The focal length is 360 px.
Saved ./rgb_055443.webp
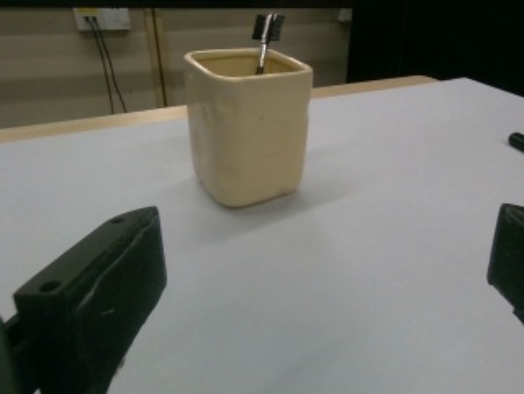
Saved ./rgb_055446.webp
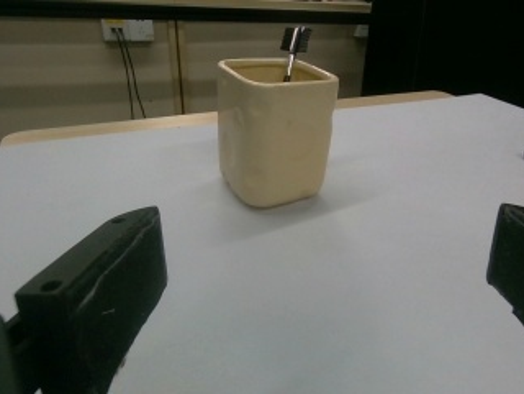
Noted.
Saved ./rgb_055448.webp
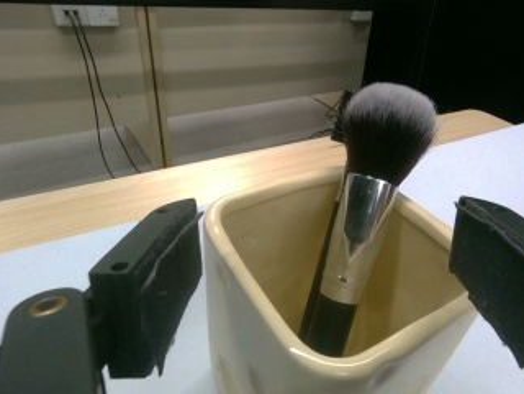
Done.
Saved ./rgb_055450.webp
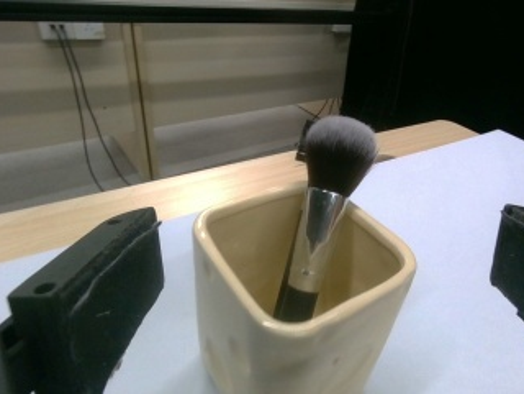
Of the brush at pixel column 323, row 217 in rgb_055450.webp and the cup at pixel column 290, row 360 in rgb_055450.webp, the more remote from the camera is the brush.
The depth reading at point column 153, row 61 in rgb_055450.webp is 51.8 inches.
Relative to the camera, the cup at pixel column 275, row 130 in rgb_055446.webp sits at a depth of 10.5 inches.
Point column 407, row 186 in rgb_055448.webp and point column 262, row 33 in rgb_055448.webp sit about 49.9 inches from each other.
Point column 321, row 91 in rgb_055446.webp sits 10.6 inches from the camera.
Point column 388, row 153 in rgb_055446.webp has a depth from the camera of 16.5 inches.
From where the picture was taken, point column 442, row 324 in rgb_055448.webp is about 3.8 inches away.
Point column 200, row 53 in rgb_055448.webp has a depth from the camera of 53.2 inches.
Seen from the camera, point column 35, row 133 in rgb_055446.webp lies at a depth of 19.4 inches.
